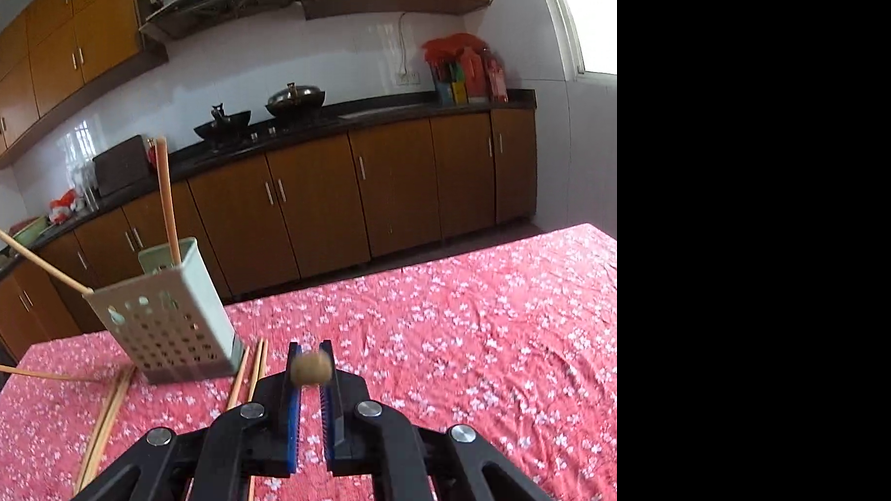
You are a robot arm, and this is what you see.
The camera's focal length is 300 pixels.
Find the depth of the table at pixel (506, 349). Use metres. 0.25 meters
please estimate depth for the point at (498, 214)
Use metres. 1.53 meters
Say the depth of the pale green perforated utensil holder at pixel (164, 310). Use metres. 0.26 meters
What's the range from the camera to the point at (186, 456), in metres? 0.06 meters
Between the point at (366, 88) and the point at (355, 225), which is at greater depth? the point at (366, 88)
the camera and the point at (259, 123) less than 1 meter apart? no
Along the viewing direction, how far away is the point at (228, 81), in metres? 1.62 meters
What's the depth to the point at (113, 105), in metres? 1.56 meters
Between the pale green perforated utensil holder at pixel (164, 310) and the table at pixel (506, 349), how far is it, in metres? 0.34 meters
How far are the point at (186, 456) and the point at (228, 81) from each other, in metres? 1.97 meters
